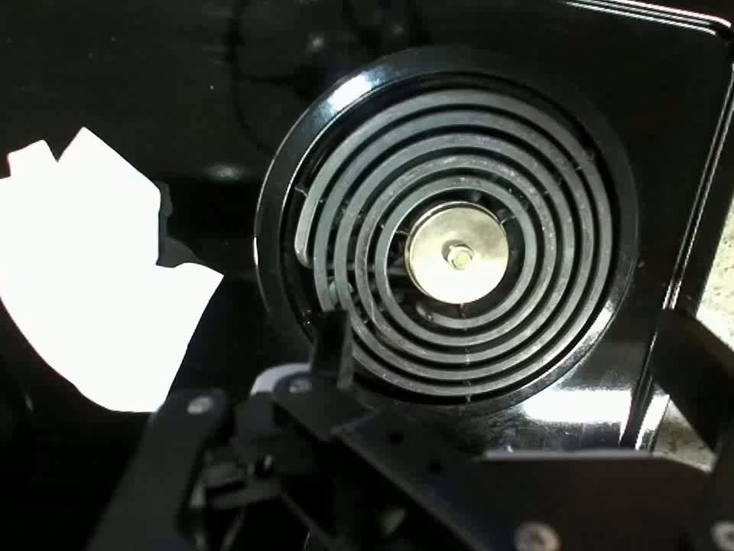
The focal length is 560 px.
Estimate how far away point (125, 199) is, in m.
0.316
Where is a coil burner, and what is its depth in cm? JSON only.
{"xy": [457, 252], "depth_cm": 33.0}
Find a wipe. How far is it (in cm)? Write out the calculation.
Position in the image: (85, 283)
Endpoints: (11, 154), (174, 376)
Apparent span = √((174 − 11)² + (376 − 154)²) = 275 px
Real span ≈ 15.3 cm
Distance from the camera = focal length × real span / apparent span = 560 × 15.3 / 275 = 31.2 cm
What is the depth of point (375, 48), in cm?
30.6
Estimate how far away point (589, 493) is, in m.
0.085
